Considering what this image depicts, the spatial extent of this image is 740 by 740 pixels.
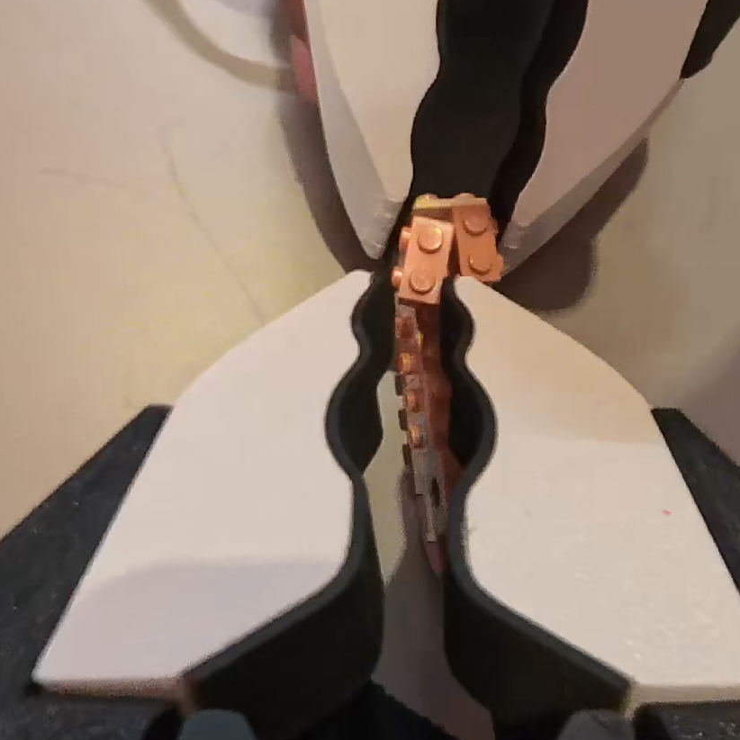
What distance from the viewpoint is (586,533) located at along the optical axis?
0.076 meters

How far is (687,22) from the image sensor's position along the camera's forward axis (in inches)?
4.93

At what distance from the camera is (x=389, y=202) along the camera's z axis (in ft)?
0.466

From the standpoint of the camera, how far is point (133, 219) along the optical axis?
6.64 inches

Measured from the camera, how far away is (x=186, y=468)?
8.6 centimetres
